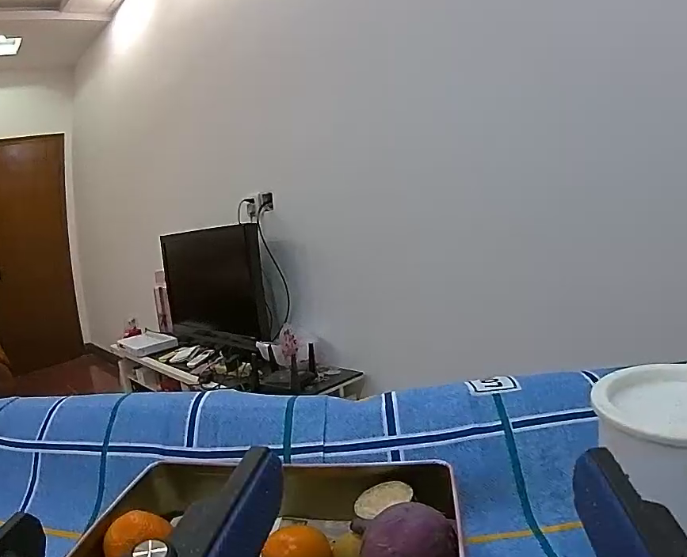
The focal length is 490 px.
Q1. I'm trying to tell which is farther from the camera, the surface at column 556, row 31 or the purple fruit located at column 410, row 551.
A1. surface at column 556, row 31

Q2. I'm trying to tell which is farther from the camera, the surface at column 309, row 382 or the surface at column 123, row 70.
A2. surface at column 123, row 70

Q3. I'm trying to tell which is farther from the camera, the surface at column 569, row 35 or the surface at column 627, row 435.
A3. surface at column 569, row 35

Q4. I'm trying to tell which is farther from the camera, the surface at column 522, row 157 or the surface at column 307, row 178.
A4. surface at column 307, row 178

Q5. In the actual world, the surface at column 569, row 35 is how far from the surface at column 627, row 435? (Unit: mm) No need to be exact.
A5. 1186

